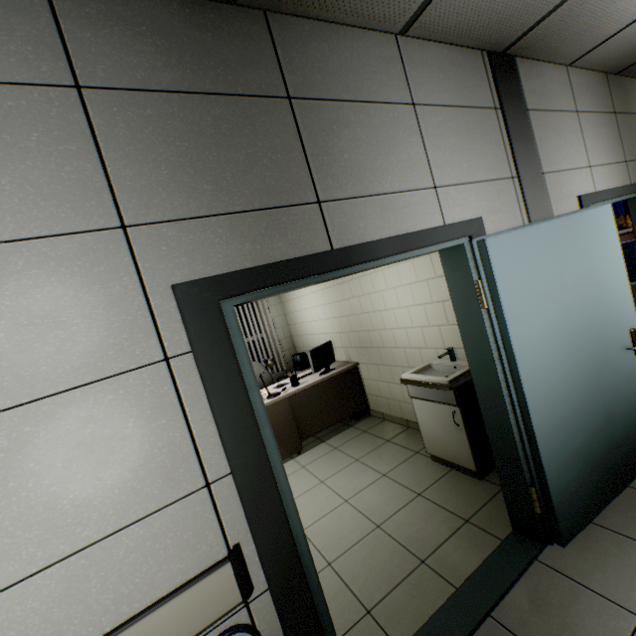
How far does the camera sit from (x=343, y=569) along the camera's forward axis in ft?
7.77

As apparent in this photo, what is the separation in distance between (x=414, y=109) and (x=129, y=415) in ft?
6.88

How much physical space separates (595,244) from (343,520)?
3.03 metres

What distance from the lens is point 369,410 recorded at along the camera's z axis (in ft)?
16.2

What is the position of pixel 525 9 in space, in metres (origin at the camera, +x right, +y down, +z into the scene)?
(1.24, -1.84, 1.90)

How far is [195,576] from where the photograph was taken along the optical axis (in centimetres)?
111

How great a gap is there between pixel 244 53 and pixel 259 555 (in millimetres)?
2067

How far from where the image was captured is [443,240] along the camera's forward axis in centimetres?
184

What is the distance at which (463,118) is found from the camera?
204 centimetres

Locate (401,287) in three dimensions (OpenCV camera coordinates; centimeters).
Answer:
(96, -35, 362)

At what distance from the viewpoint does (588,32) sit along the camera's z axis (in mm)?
2326

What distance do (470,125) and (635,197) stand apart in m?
2.96

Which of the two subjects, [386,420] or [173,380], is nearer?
[173,380]

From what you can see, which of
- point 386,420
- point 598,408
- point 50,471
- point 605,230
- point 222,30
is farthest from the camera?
point 386,420

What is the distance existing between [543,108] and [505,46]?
63cm

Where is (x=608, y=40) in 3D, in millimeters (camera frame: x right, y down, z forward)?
(2299, -2197, 2516)

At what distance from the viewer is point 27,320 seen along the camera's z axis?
3.20 feet

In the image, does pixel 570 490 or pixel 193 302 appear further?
pixel 570 490

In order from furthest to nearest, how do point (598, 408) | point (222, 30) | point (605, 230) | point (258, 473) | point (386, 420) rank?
1. point (386, 420)
2. point (605, 230)
3. point (598, 408)
4. point (222, 30)
5. point (258, 473)

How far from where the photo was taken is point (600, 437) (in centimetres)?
223

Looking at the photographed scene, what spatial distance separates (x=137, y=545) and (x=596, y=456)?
110 inches

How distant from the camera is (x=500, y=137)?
2.22 meters
